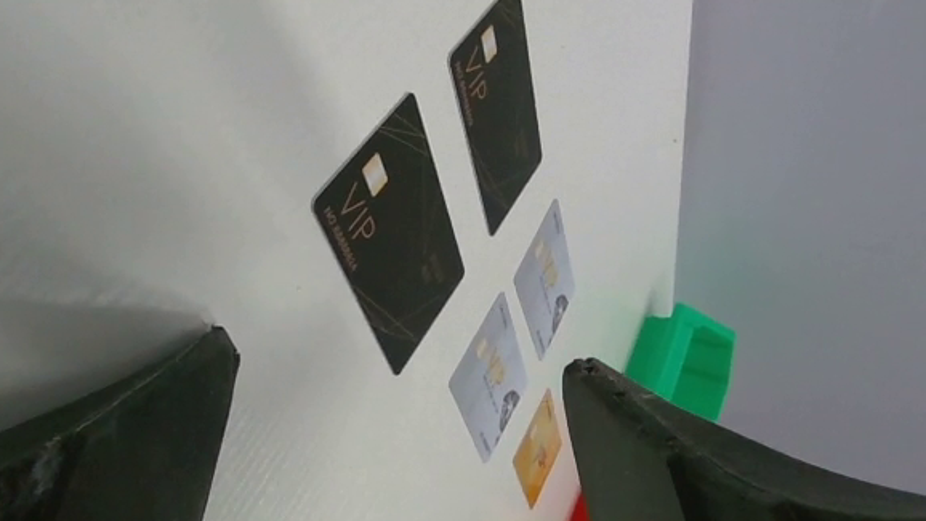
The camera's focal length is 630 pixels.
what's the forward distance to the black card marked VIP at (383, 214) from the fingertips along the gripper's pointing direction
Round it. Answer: About 6 centimeters.
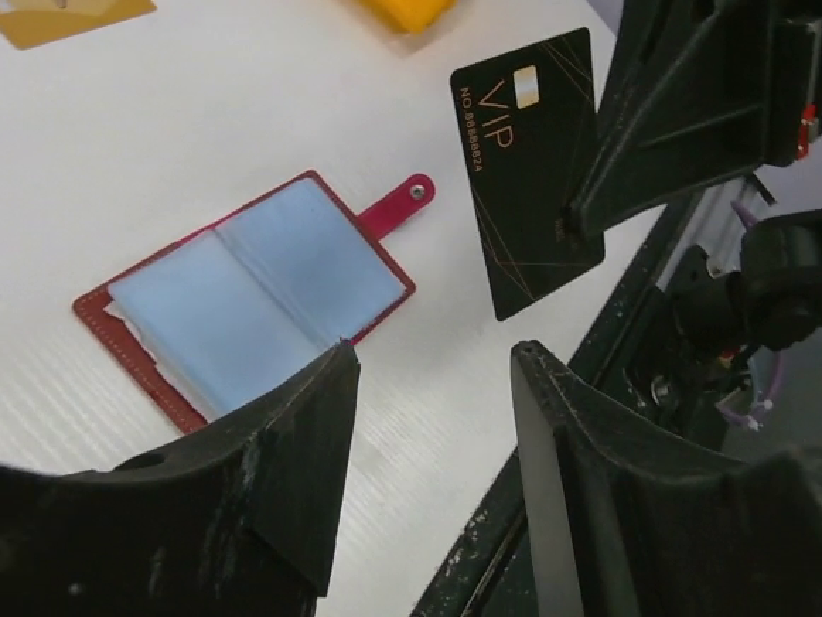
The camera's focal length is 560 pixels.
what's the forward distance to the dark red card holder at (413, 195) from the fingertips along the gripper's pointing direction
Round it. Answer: About 20 centimeters.
